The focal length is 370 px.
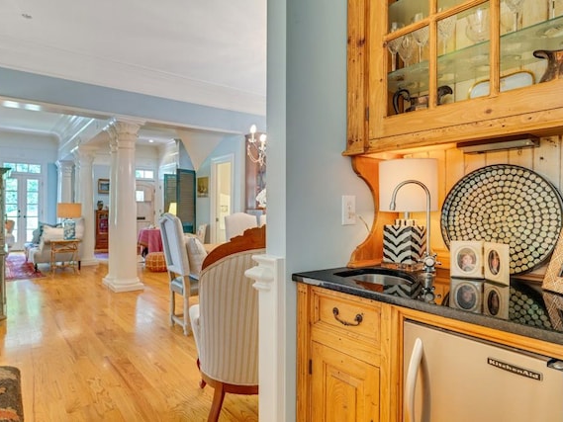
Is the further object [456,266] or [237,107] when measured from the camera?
[237,107]

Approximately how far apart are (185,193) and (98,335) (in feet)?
14.7

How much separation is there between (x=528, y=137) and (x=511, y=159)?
169 millimetres

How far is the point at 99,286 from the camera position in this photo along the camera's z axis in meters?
5.47

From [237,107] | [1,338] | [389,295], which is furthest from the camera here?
[237,107]

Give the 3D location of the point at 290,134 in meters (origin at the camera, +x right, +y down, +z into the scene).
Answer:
(0.03, -0.29, 1.42)

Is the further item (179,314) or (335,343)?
(179,314)

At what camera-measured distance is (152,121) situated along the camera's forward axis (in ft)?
16.4

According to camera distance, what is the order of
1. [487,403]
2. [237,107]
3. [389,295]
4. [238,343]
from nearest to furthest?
[487,403], [389,295], [238,343], [237,107]

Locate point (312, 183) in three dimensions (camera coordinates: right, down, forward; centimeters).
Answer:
(12, -11, 149)

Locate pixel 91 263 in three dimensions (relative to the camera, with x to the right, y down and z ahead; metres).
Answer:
(-3.91, 1.08, 7.45)

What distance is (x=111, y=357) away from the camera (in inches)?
113

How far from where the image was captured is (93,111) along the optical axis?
4518 millimetres

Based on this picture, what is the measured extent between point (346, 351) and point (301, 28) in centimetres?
123

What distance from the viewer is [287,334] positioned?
4.73 feet

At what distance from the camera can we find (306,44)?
1.47 metres

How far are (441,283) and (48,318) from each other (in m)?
4.05

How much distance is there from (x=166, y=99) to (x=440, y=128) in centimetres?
451

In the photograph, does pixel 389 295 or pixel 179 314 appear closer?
pixel 389 295

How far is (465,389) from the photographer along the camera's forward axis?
0.98 meters

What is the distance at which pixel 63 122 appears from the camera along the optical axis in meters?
7.64

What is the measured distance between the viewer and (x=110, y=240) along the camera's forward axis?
5291mm

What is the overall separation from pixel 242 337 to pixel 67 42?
3792 mm
